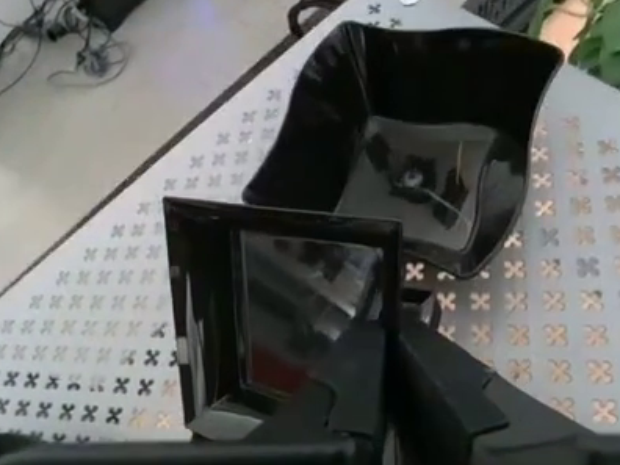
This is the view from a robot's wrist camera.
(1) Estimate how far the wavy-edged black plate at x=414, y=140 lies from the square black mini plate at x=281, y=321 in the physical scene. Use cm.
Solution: 11.2 centimeters
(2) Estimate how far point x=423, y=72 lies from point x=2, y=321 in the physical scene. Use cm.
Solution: 21.3 centimeters
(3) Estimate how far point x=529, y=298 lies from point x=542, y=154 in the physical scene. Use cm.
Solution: 5.6 centimeters
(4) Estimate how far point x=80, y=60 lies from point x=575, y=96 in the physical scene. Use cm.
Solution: 224.9 centimeters
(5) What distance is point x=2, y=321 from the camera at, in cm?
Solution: 23.4 centimeters
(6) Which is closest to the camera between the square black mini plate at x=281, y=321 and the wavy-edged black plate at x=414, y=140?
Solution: the square black mini plate
